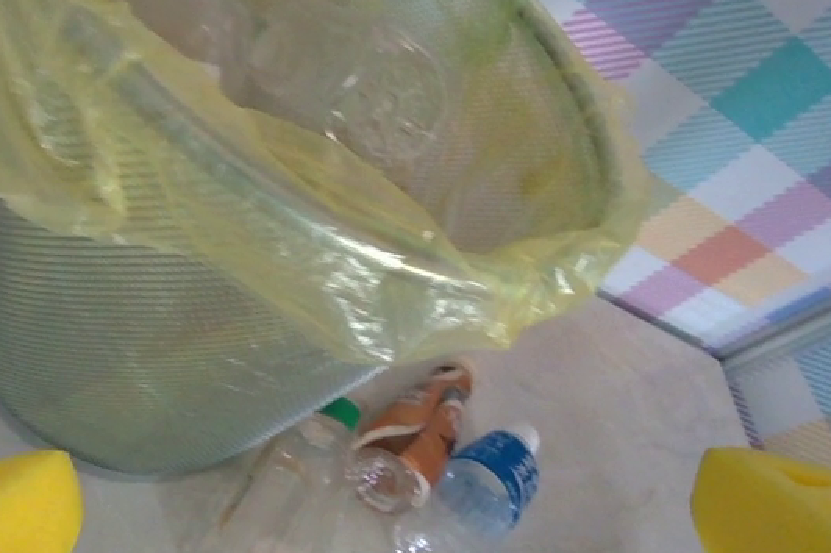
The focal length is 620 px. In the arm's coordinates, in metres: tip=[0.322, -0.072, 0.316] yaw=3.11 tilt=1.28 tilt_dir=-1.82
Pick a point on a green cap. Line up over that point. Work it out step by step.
Green cap: at (342, 413)
Going straight down, the gripper lands: below the image
Offset right in the image ≈ 0.139 m
Offset up in the image ≈ 0.162 m
Image right, in the arm's axes = (cos(yaw), sin(yaw)) = (cos(3.11), sin(3.11)) = (-1.000, 0.032)
Image up, in the arm's axes = (-sin(yaw), cos(yaw)) = (-0.032, -1.000)
Move = offset right × image right + offset up × image up = 0.139 × (-1.000, 0.032) + 0.162 × (-0.032, -1.000) = (-0.144, -0.158) m
New position = tip + move = (0.322, -0.072) + (-0.144, -0.158) = (0.178, -0.230) m
Length of the move = √((-0.144)² + (-0.158)²) = 0.214 m
Lined up before the move (within 0.02 m)? 0.214 ≥ 0.02, so no
